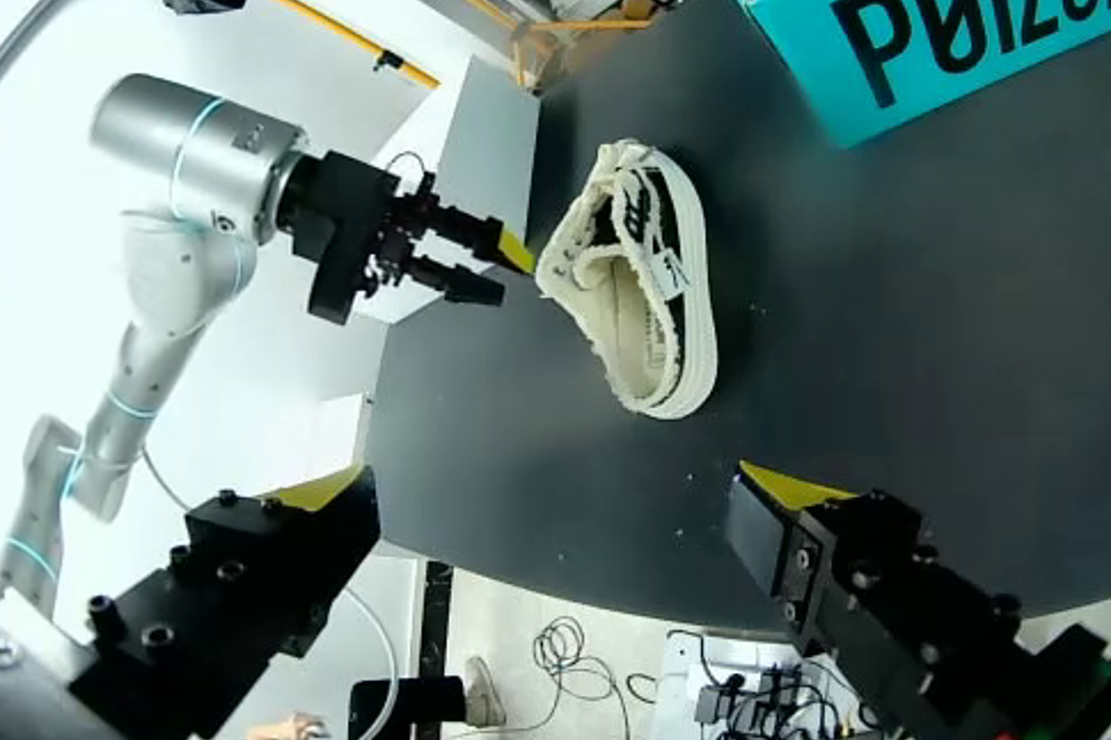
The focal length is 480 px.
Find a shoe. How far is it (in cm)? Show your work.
Pixel: (617, 287)
Edges: (610, 144), (636, 411)
Apparent size = sqrt((636 - 610)**2 + (411 - 144)**2) = 268 px
True size ~ 20.6 cm
Depth = focal length * true size / apparent size = 480 * 20.6 / 268 = 36.9 cm
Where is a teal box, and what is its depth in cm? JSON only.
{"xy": [883, 17], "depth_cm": 20.5}
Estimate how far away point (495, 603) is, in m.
1.44
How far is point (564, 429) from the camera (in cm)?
44.1
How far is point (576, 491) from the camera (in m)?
0.40
